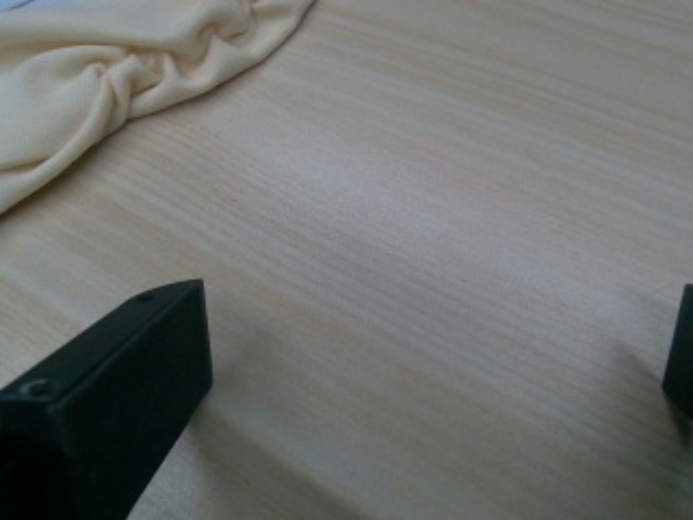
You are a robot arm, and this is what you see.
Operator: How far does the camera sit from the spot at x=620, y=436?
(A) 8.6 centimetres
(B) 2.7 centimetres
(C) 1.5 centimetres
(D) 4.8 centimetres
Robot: (A) 8.6 centimetres
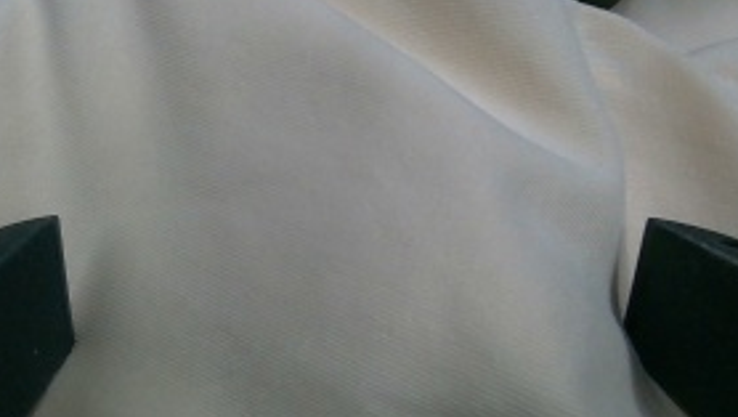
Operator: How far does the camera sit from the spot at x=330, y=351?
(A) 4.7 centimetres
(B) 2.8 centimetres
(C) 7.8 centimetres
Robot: (C) 7.8 centimetres
